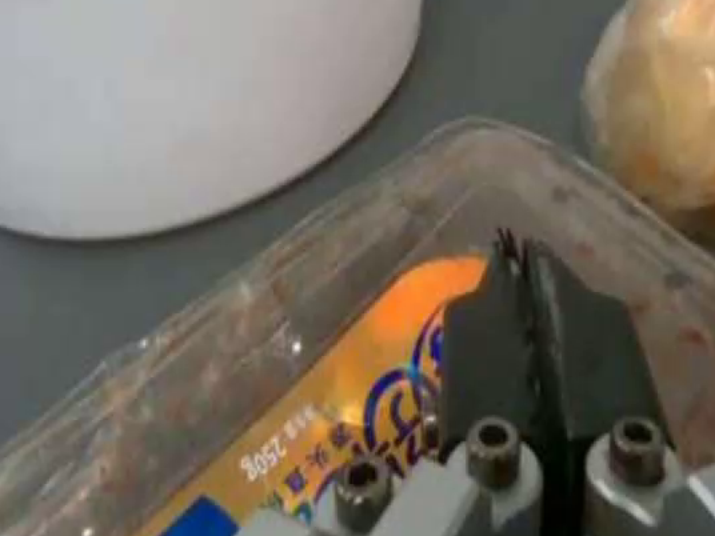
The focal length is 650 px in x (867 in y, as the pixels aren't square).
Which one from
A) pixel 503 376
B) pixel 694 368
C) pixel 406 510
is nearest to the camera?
pixel 406 510

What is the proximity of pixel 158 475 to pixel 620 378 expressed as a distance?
117mm

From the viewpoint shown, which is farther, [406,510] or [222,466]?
[222,466]

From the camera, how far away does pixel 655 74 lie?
167mm

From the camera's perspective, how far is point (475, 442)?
91 mm

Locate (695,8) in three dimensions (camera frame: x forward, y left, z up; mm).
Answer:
(161, -90, 52)

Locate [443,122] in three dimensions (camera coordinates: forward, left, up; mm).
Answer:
(236, -32, 40)

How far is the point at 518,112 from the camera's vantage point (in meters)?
0.23

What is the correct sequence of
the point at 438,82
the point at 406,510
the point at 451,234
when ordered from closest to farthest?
the point at 406,510, the point at 451,234, the point at 438,82

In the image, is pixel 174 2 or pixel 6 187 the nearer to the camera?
pixel 174 2

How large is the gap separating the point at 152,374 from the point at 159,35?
0.224ft

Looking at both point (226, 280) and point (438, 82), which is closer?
point (226, 280)

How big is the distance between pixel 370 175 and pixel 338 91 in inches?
0.92

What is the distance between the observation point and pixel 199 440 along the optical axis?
17.4 centimetres

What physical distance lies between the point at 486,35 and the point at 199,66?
12.7 centimetres

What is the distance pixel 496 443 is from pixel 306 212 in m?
0.14

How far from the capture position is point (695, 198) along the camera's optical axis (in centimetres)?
17.0

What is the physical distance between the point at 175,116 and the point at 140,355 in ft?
0.17

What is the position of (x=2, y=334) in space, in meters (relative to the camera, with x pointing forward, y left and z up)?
(0.209, 0.102, -0.015)

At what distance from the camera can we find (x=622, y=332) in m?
0.11

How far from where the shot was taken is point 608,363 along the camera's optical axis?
10.4 centimetres

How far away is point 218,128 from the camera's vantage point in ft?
0.67

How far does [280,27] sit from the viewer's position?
0.637 feet
